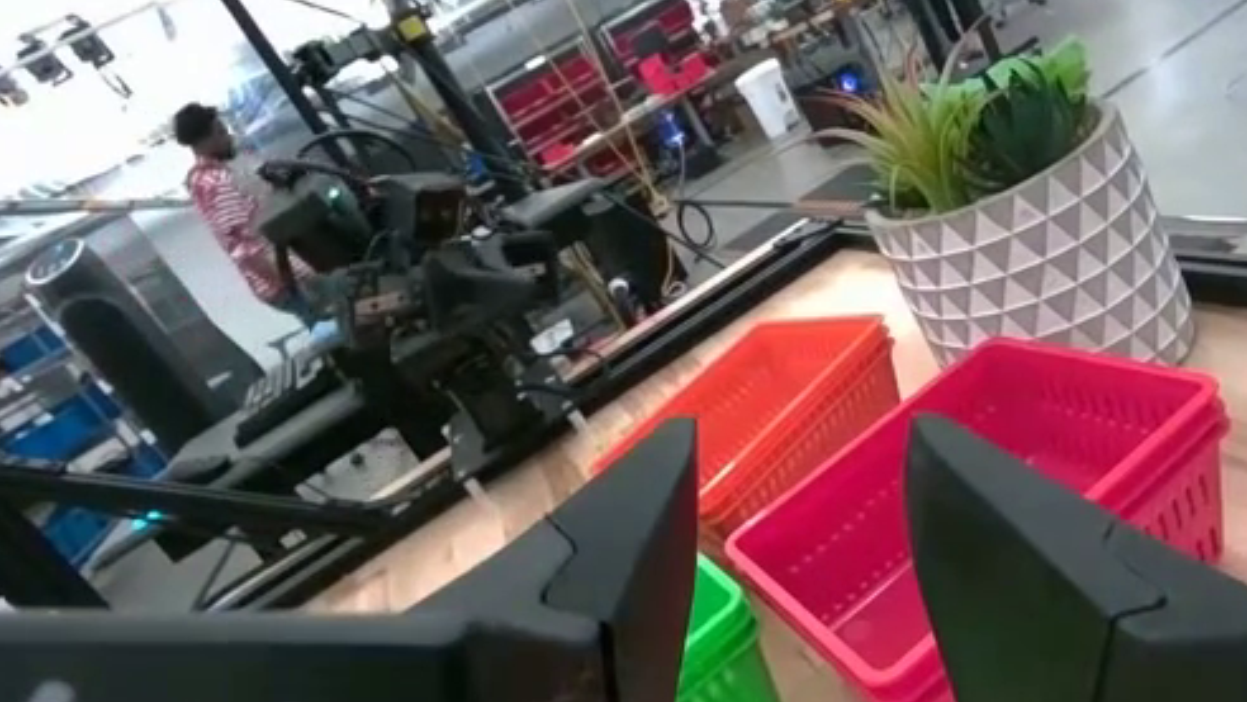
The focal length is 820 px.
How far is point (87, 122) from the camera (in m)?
3.472
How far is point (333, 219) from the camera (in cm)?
60.3
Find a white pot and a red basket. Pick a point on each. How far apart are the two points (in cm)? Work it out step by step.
White pot: pixel (1045, 264), depth: about 38.1 cm
Red basket: pixel (1106, 419), depth: about 32.1 cm
Gap across the image: about 6.4 cm
Depth gap = 38.1 - 32.1 = 6.0 cm
Total distance = sqrt(gap across the image^2 + depth gap^2) = sqrt(6.4^2 + 6.0^2) = 8.8 cm
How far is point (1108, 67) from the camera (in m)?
3.217
